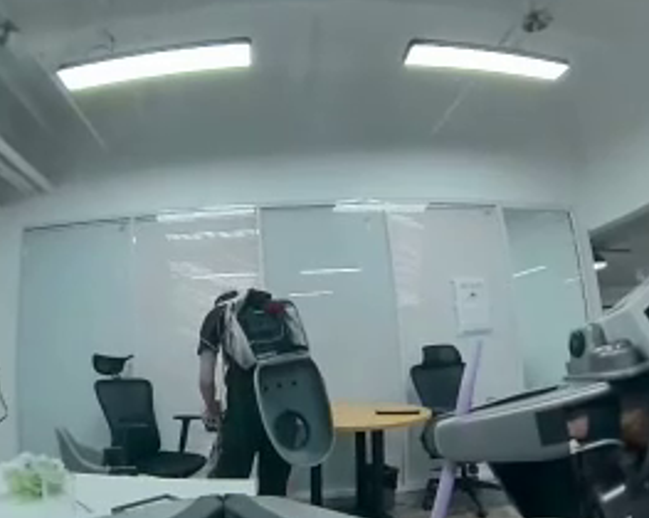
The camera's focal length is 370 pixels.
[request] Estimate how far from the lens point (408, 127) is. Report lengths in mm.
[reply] 3712 mm
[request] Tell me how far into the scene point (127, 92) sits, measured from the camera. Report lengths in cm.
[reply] 314.9 cm
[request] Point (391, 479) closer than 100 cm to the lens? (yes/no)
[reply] no
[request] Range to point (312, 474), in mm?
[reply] 2239 mm
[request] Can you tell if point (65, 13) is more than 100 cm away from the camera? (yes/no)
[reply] yes
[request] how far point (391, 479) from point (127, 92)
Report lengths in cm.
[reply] 402.9 cm
